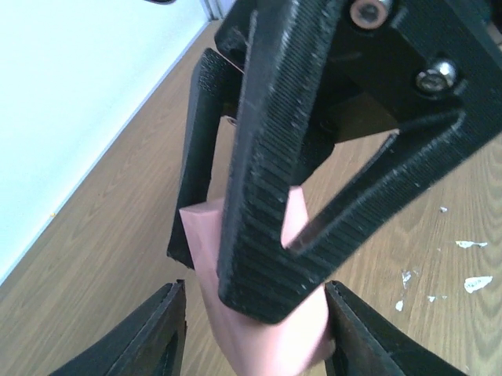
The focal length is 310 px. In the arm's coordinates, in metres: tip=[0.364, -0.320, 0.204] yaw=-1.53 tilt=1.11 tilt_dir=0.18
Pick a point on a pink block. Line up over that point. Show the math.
Pink block: at (259, 348)
Where the gripper would land: (252, 301)
Error right in the picture ≈ 0.006 m
Error up in the picture ≈ -0.016 m
Picture right, in the arm's axes = (cos(yaw), sin(yaw)) = (cos(-1.53), sin(-1.53)) = (0.041, -0.999)
Picture up, in the arm's axes = (-sin(yaw), cos(yaw)) = (0.999, 0.041)
Move = error right × picture right + error up × picture up = 0.006 × (0.041, -0.999) + (-0.016) × (0.999, 0.041) = (-0.016, -0.007) m
Goal = tip + move = (0.364, -0.320) + (-0.016, -0.007) = (0.348, -0.327) m
Length of the move = √((-0.016)² + (-0.007)²) = 0.017 m
Lined up before the move (within 0.02 m)? 0.017 < 0.02, so yes
